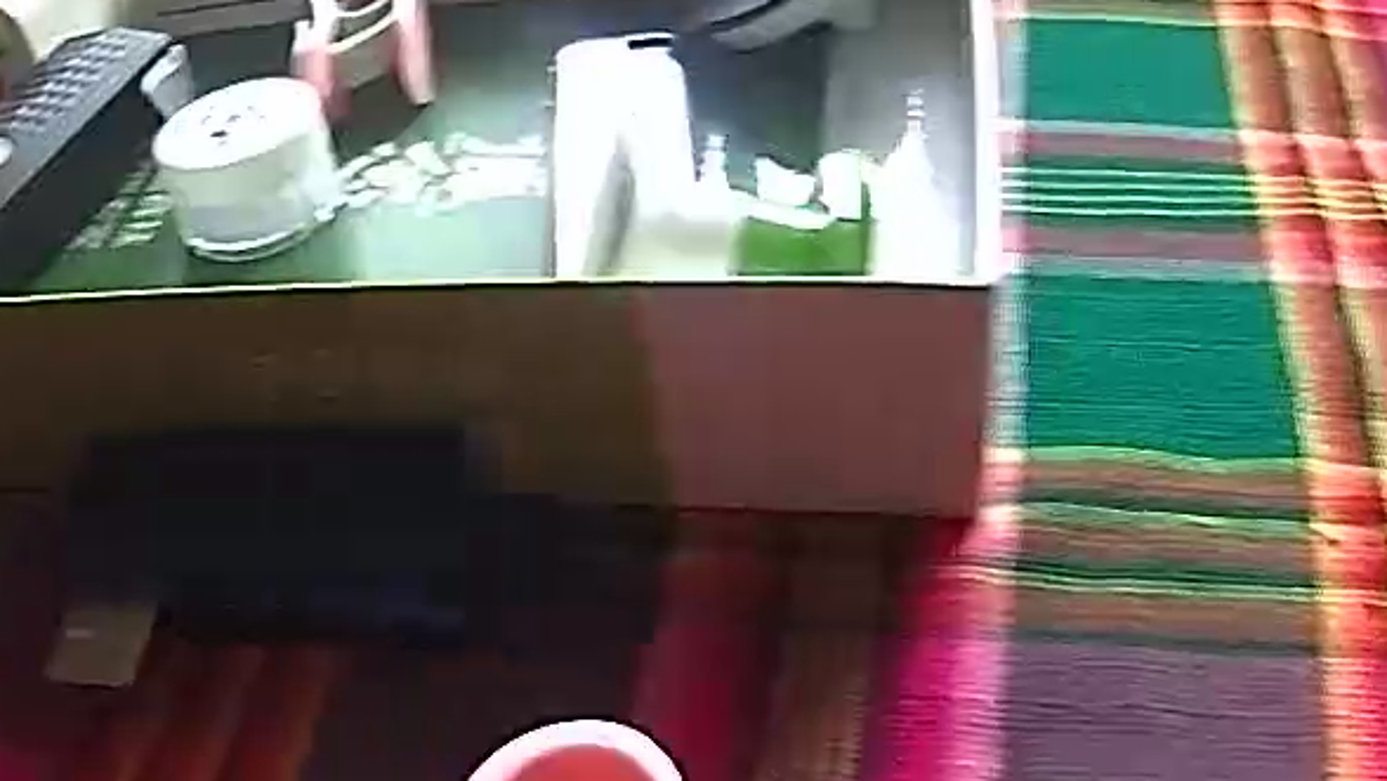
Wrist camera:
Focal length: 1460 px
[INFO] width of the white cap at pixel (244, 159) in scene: 2.7 centimetres.
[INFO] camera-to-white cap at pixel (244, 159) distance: 21.4 centimetres.
